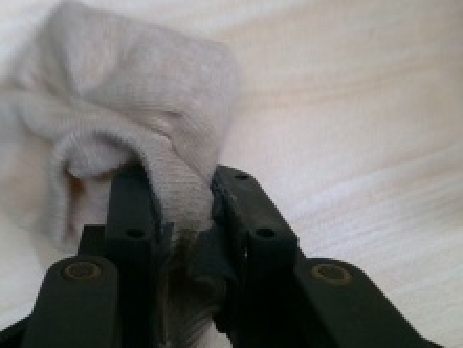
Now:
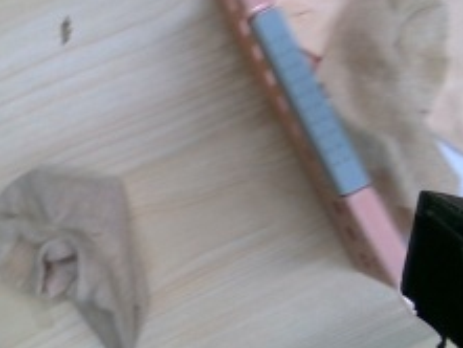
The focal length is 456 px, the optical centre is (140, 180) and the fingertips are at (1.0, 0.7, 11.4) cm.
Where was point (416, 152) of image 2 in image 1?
out of view
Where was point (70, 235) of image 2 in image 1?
[114, 118]
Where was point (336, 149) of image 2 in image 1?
out of view
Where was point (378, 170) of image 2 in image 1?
out of view
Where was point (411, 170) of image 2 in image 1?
out of view
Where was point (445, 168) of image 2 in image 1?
out of view
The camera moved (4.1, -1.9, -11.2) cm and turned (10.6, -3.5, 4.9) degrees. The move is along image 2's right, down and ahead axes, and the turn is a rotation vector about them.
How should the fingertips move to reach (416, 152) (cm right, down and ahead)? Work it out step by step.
In image 1: out of view, so can't triangulate
Depth by eye ≈ 21.0 cm
Right of the camera = (x − centre x) × depth ÷ focal length = (416 − 140) × 21.0 ÷ 456 = 12.7 cm
Down from the camera = (y − centre y) × depth ÷ focal length = (152 − 180) × 21.0 ÷ 456 = -1.3 cm
From the fingertips = (right, down, depth) − fingertips = (12.7, -1.3, 21.0) − (1.0, 0.7, 11.4) = (11.7, -2.0, 9.6) cm
If I closed now, would that point be between the fingertips? no
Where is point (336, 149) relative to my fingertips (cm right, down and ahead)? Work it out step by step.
In image 1: out of view, so can't triangulate
Depth by eye ≈ 17.5 cm
Right of the camera = (x − centre x) × depth ÷ focal length = (336 − 140) × 17.5 ÷ 456 = 7.5 cm
Down from the camera = (y − centre y) × depth ÷ focal length = (149 − 180) × 17.5 ÷ 456 = -1.2 cm
From the fingertips = (right, down, depth) − fingertips = (7.5, -1.2, 17.5) − (1.0, 0.7, 11.4) = (6.5, -1.9, 6.1) cm
If I closed now, would that point be between the fingertips? no
